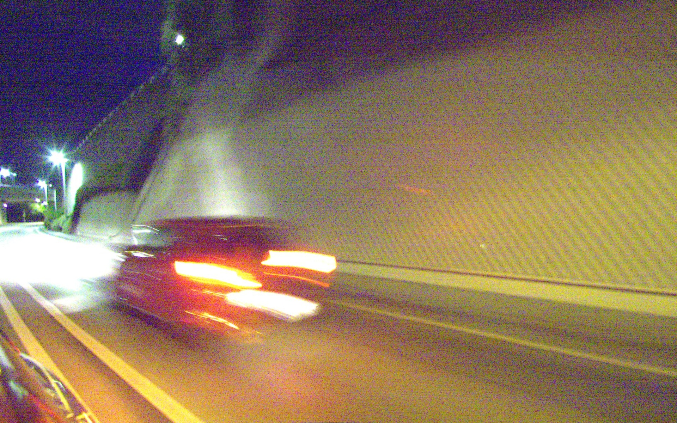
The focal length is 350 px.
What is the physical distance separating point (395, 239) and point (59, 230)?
3561 centimetres

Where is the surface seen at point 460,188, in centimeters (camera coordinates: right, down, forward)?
(203, -34, 563)

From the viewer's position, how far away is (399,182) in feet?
21.0

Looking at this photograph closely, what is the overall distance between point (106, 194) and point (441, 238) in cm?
1894

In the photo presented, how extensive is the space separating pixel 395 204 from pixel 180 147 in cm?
889

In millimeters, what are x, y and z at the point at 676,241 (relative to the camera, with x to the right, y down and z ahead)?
(3897, 343, 3993)

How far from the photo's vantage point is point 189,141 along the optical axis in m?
11.8

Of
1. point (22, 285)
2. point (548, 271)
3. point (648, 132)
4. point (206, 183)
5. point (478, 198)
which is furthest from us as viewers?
point (206, 183)

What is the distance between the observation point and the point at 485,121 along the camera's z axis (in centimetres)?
546

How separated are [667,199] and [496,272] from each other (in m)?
2.14

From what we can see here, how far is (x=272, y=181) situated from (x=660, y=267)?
23.8ft

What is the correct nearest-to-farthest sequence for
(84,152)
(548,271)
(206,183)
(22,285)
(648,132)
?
(648,132), (548,271), (22,285), (206,183), (84,152)

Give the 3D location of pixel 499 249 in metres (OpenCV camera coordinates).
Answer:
(2.51, 0.58, 5.32)

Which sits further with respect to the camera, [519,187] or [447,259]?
[447,259]

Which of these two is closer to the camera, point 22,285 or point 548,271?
point 548,271

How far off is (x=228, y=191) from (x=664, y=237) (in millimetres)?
9240

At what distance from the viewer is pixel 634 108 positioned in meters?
4.26

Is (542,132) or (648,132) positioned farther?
(542,132)

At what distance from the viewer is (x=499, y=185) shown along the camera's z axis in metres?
5.23

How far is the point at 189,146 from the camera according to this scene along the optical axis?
38.8 feet

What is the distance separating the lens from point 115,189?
1669 centimetres

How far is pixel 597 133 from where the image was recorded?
4478mm

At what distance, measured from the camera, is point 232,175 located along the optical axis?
32.6 feet
